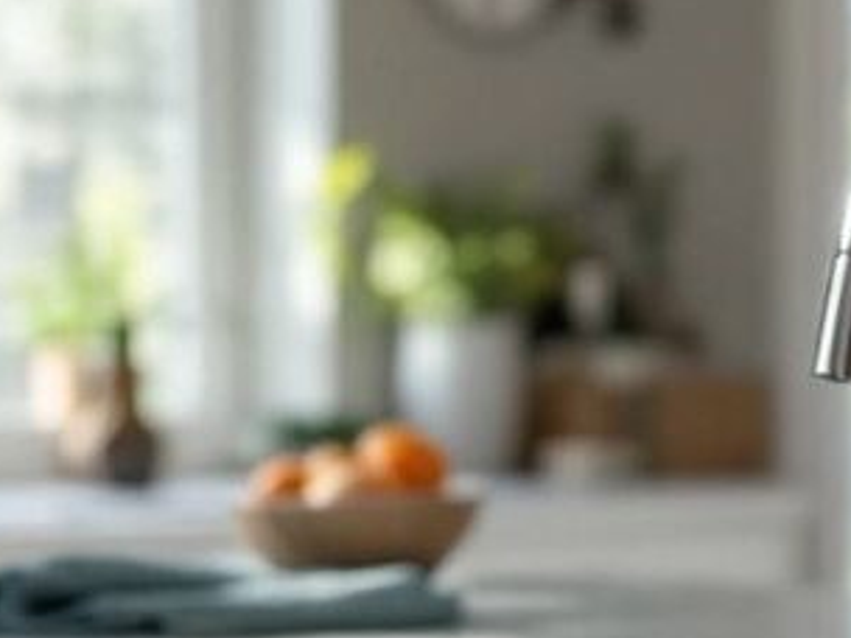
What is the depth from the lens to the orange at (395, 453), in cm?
255.7
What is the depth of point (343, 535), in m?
2.529
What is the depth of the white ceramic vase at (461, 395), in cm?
499.2
